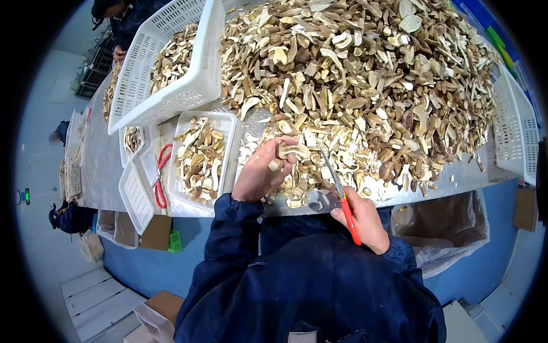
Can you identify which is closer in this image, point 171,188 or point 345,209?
point 345,209

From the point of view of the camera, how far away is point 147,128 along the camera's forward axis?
1.657 ft

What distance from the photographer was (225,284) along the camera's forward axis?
21.9 centimetres

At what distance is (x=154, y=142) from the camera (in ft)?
1.649

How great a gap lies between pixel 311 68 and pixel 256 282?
1.269 ft

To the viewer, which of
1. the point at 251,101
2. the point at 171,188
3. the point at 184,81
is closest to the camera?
the point at 184,81

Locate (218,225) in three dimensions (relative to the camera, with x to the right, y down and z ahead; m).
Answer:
(-0.131, 0.087, 0.331)

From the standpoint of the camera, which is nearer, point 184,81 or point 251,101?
point 184,81

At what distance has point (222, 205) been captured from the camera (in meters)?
0.301

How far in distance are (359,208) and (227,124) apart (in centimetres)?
38.0

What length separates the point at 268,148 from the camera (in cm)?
26.9

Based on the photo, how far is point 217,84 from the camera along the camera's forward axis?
1.341ft

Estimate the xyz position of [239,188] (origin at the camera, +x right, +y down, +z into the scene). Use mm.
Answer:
(-76, 12, 295)

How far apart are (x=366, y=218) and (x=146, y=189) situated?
71.0cm

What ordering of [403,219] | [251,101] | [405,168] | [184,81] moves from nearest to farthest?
[184,81], [405,168], [251,101], [403,219]

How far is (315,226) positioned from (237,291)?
270 mm

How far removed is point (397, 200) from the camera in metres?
0.371

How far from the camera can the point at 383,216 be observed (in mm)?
428

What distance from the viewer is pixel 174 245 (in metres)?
1.375

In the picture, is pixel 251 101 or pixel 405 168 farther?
pixel 251 101

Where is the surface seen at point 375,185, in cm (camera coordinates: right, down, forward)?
(21.9, 0.8, 37.6)

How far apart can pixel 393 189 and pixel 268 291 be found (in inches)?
14.09

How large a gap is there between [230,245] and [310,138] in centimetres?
28.4
